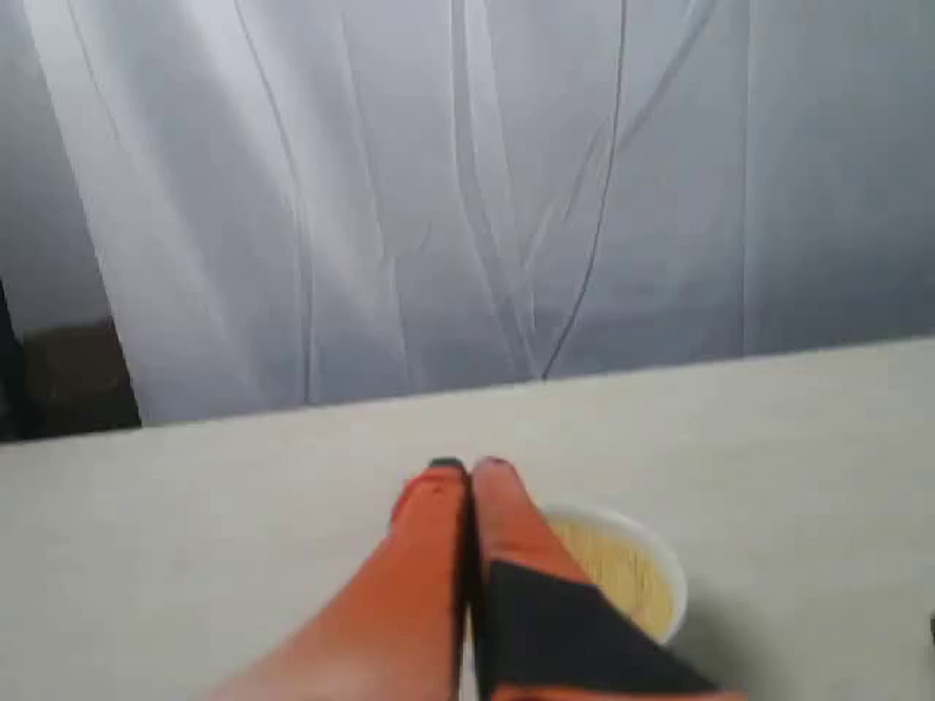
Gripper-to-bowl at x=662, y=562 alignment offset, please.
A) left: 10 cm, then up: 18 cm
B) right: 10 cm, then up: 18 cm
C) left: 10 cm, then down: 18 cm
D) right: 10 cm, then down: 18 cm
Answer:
D
